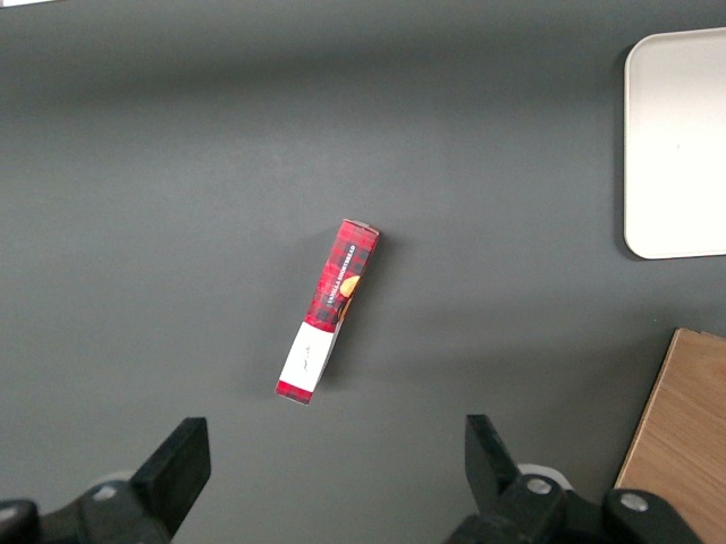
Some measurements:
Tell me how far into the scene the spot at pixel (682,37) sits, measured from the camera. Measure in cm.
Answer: ~50.9 cm
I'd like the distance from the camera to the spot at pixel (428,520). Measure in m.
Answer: ~0.611 m
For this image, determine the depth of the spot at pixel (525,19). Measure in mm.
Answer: ~513 mm
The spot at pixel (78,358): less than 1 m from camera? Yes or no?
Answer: yes
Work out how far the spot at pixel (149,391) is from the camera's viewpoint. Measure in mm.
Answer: ~594 mm
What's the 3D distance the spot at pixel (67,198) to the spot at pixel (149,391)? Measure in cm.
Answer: ~27.3 cm
